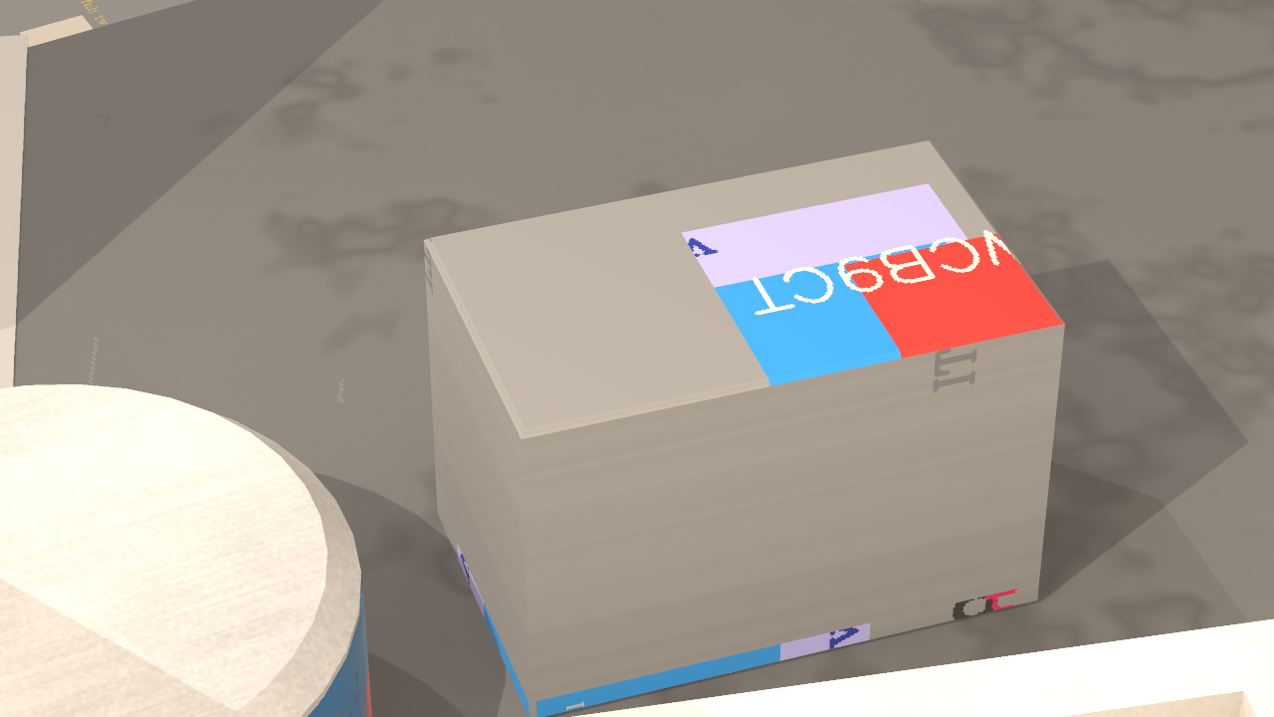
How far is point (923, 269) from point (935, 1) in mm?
158

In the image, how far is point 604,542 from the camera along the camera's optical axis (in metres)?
0.421

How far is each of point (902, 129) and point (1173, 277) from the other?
5.8 cm

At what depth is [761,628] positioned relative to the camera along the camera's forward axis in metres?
0.440

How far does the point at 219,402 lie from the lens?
1.612 feet

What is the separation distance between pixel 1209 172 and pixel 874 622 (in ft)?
0.426

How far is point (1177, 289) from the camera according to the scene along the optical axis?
0.514 metres

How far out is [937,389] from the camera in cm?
42.5

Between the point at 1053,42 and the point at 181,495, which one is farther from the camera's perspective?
the point at 1053,42

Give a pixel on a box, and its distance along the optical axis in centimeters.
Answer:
[739, 422], 41.7 centimeters

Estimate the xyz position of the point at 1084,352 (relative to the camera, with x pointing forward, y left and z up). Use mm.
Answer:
(501, -69, 1)

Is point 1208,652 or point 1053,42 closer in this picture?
point 1208,652

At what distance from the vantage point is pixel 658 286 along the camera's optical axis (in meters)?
0.430

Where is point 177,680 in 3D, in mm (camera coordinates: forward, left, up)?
(392, 55, -39)

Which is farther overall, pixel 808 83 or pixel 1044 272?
pixel 808 83

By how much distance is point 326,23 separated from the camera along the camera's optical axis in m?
0.576

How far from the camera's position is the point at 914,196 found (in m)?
0.447
